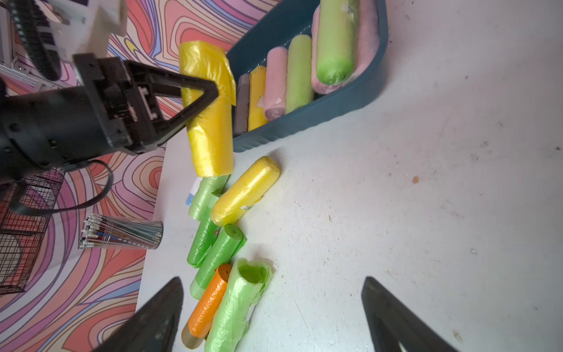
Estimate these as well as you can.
dist the surface at (x=40, y=262) to the surface at (x=61, y=265): 1.8 inches.
camera depth of the surface at (x=61, y=265): 22.6 inches.
the surface at (x=107, y=312) camera depth: 24.5 inches.
depth reading for the surface at (x=492, y=148): 7.4 inches.
depth of the surface at (x=40, y=262): 21.5 inches.
the surface at (x=287, y=233) distance to camera: 12.6 inches.
the surface at (x=391, y=163) depth estimate: 9.6 inches.
depth of the surface at (x=126, y=128): 6.7 inches.
